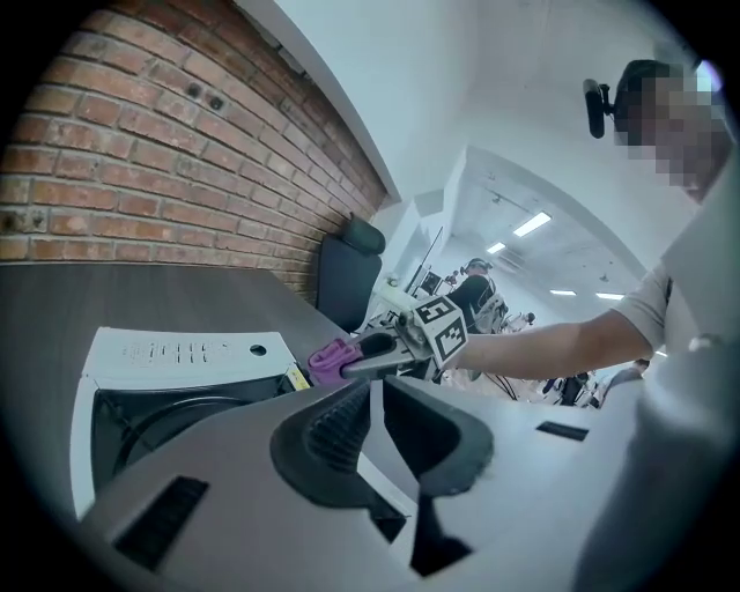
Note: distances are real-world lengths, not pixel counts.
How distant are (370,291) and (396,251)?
1.429 feet

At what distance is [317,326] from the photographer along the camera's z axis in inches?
19.53

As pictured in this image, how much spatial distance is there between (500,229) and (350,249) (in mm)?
4277

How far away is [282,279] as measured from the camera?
2.542 feet

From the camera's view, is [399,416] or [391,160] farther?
[391,160]

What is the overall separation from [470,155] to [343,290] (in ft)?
4.909

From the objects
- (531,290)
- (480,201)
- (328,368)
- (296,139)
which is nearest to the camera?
(328,368)

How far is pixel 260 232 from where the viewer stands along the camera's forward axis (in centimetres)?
56.2

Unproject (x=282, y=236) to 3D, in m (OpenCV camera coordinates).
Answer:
(-0.368, -0.226, 0.655)

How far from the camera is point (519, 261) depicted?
4.013 m

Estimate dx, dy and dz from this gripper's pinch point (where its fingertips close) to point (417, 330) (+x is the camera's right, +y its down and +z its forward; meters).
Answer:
(0.061, 0.005, 0.147)

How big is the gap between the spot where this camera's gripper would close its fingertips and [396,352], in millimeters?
141

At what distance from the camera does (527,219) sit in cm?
252.1

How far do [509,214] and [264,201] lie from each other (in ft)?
13.147

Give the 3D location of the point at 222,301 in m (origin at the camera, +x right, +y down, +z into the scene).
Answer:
(-0.374, 0.024, 0.359)

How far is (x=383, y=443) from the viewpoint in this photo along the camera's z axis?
245mm

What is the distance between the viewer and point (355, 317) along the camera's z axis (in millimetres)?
1108

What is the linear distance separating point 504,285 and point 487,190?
2.785m

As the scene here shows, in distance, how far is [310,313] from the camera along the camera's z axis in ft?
1.779

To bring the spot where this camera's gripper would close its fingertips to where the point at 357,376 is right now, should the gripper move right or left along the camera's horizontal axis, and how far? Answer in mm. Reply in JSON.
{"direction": "left", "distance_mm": 28}

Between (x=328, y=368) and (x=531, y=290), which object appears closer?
(x=328, y=368)

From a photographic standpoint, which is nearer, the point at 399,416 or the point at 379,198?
the point at 399,416

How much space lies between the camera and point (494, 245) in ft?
13.736

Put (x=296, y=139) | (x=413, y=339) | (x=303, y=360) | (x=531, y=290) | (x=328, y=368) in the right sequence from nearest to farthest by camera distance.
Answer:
(x=328, y=368) < (x=413, y=339) < (x=303, y=360) < (x=296, y=139) < (x=531, y=290)

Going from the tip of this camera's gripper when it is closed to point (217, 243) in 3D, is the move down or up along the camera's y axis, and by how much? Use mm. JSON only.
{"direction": "up", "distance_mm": 206}

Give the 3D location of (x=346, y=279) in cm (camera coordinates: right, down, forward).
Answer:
(-14.4, -6.7, 94.9)

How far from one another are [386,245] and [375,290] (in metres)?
0.365
